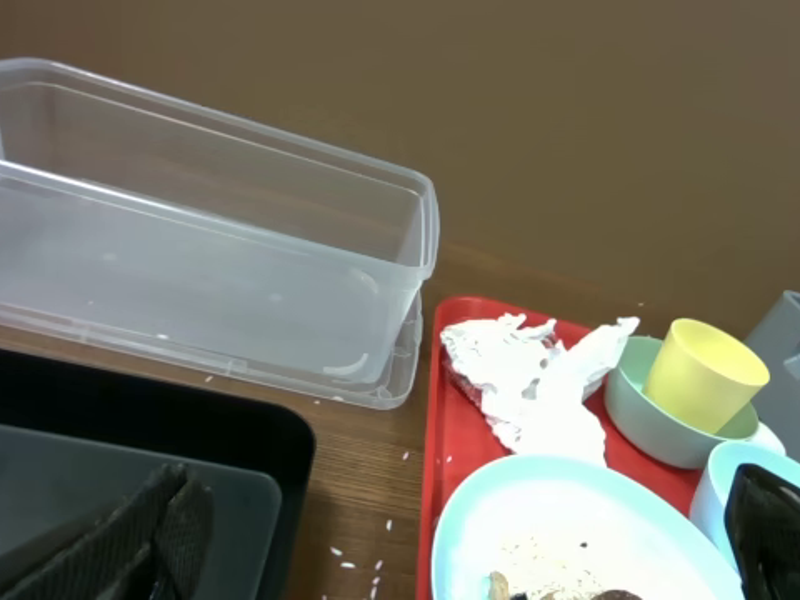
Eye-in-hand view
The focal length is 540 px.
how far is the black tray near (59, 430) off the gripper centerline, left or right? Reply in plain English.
Roughly 20.3 cm left.
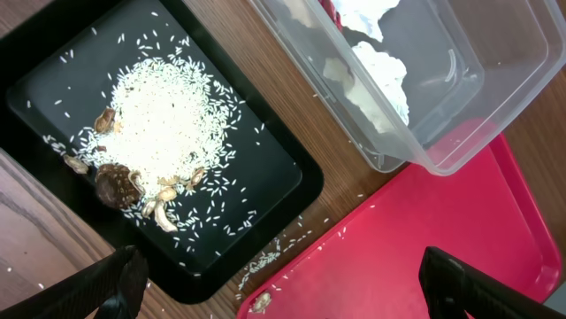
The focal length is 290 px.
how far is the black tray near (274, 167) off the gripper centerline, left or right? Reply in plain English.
Roughly 0.9 cm left.
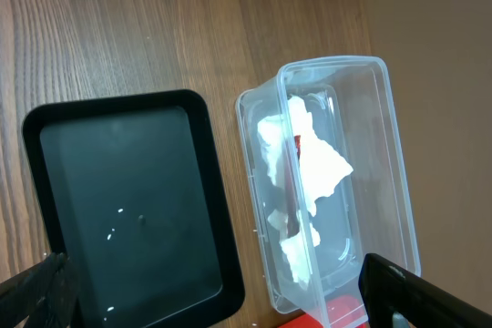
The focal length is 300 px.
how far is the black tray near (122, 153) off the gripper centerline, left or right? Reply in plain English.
Roughly 11.1 cm left.
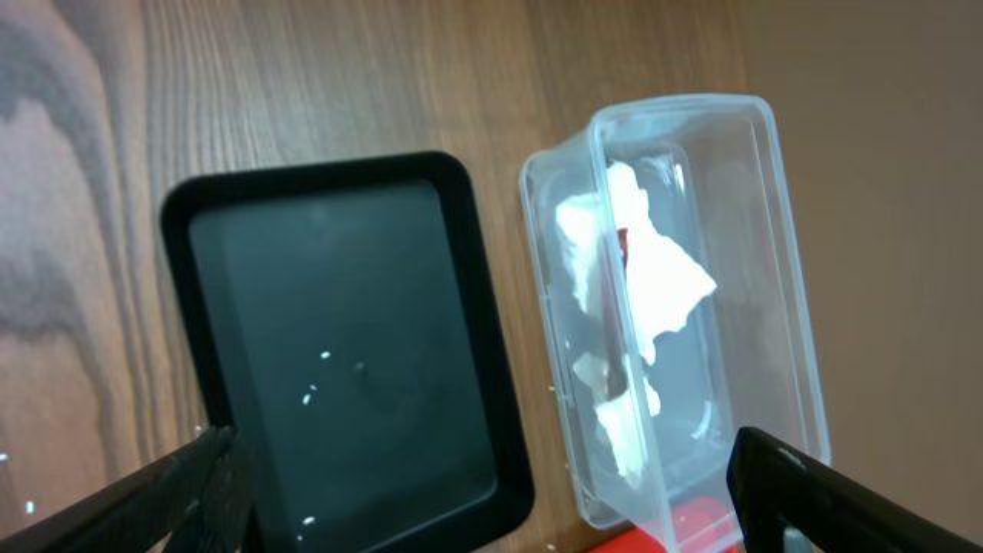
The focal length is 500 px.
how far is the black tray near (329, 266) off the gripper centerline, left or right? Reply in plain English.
Roughly 11.1 cm left.
